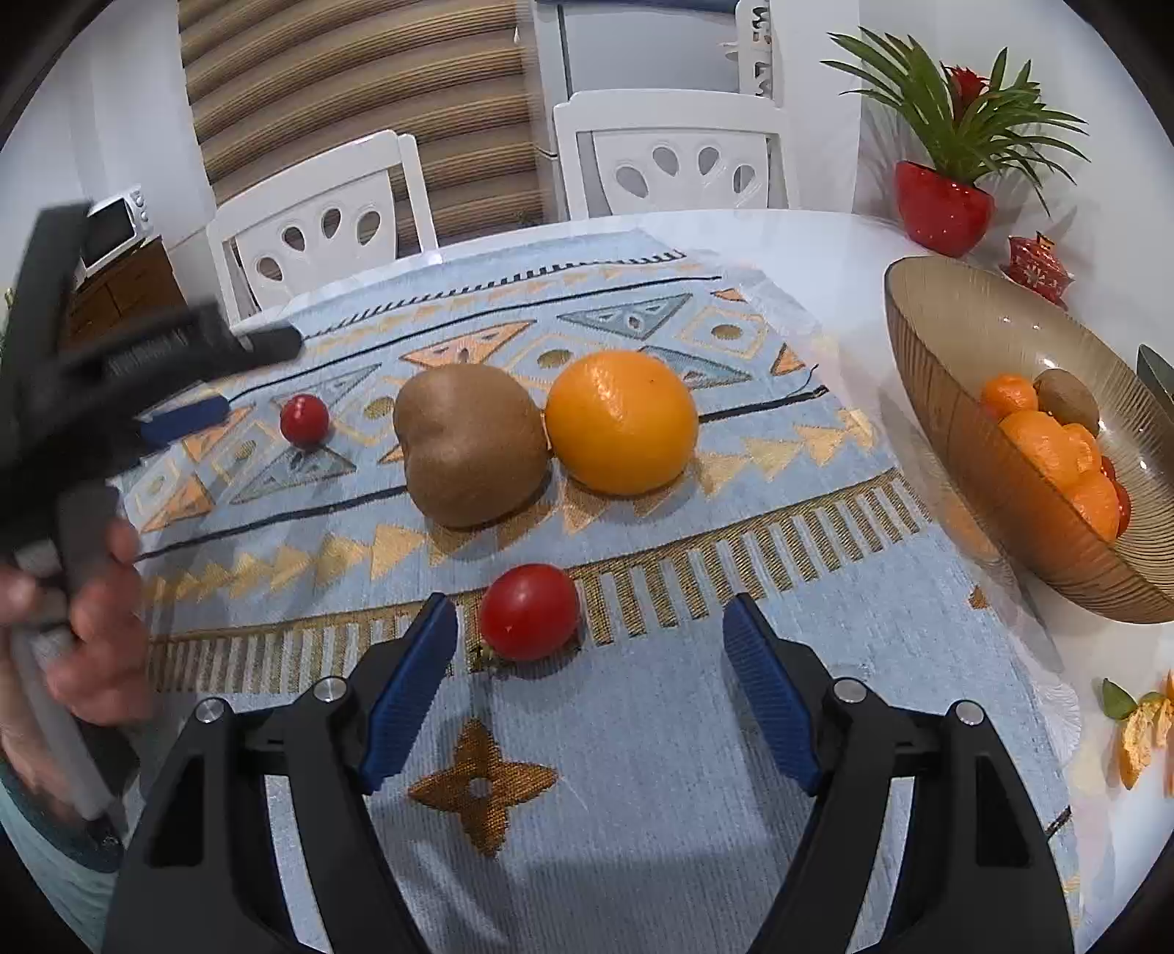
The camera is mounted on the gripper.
Where in the image do you see a brown kiwi, and how far from the camera (in inches)? (Use "n/a" if it's out of view.) Answer: (468, 443), 6 in
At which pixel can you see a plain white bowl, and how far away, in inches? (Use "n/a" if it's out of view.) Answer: n/a
How far back from the lens is the orange @ (622, 421)? No need to be exact. (Use "n/a" if it's out of view.) Answer: About 6 in
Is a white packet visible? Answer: No
